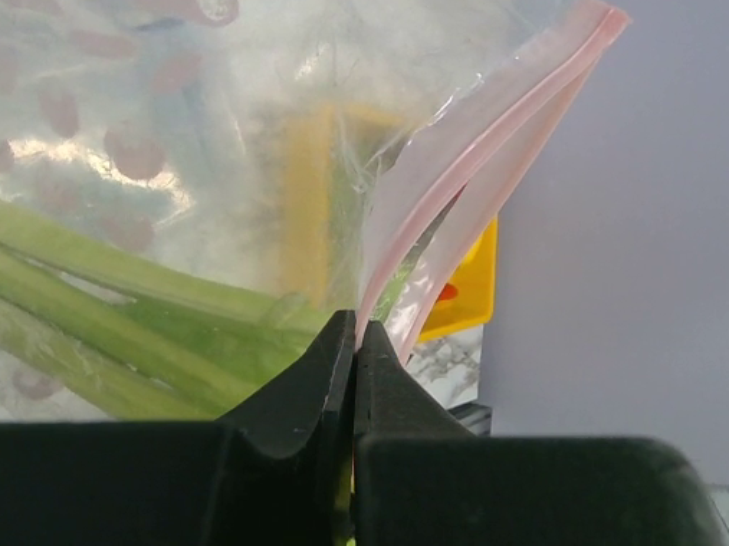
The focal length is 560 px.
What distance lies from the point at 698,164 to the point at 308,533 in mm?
869

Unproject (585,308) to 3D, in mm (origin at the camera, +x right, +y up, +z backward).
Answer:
(343, -54, -861)

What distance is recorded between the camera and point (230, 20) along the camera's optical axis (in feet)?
1.544

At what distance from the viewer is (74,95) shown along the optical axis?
0.380 metres

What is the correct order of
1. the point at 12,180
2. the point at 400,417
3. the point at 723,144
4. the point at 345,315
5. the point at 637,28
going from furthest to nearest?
the point at 637,28, the point at 723,144, the point at 12,180, the point at 345,315, the point at 400,417

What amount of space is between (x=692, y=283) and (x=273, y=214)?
2.004 feet

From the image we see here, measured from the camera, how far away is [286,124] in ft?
1.626

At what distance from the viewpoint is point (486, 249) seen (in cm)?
78.3

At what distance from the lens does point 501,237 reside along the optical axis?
3.080ft

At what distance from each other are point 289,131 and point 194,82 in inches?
3.49

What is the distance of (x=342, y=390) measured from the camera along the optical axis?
3.72 inches

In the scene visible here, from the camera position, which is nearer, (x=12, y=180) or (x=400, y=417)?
(x=400, y=417)

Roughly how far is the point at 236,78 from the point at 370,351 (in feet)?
1.372

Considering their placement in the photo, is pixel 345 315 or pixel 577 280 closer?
pixel 345 315

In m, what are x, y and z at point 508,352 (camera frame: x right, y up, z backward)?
(0.240, -0.133, -0.936)

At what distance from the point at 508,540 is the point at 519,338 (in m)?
0.935

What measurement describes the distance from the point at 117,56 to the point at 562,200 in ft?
2.255

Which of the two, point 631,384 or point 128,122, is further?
point 631,384

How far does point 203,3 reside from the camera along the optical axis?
452mm

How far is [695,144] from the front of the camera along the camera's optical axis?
30.32 inches

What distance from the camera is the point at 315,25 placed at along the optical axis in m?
0.505

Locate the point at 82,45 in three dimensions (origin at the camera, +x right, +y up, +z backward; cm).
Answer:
(-19.1, 15.5, -38.1)

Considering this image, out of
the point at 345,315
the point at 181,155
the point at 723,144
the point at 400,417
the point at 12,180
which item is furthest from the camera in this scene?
the point at 723,144
